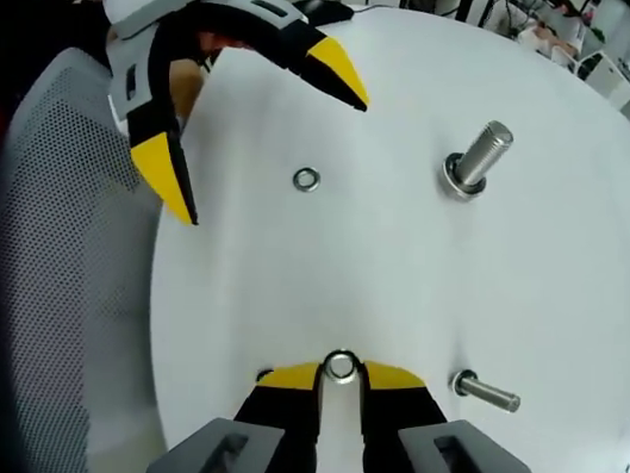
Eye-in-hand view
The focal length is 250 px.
Input: distance from camera to the small bolt seen at 482,392? Report lengths in m.
Output: 0.093 m
Input: the depth at the small washer seen at 342,368? Report lengths in m.
Output: 0.123 m
Input: how much further is point 420,147 than the large bolt seen at 476,159 from the cam
Report lengths in m.
Output: 0.053 m
Input: Work out how far the small bolt seen at 482,392 is from the small washer seen at 342,368. Report lengths in m.
Output: 0.081 m
Input: What's the depth of point 187,341 in this frame? Report lengths in m.
Output: 0.147 m
Input: Can you estimate how far point 420,147 is from the large bolt seen at 476,159? Report lengths in m.
Output: 0.060 m
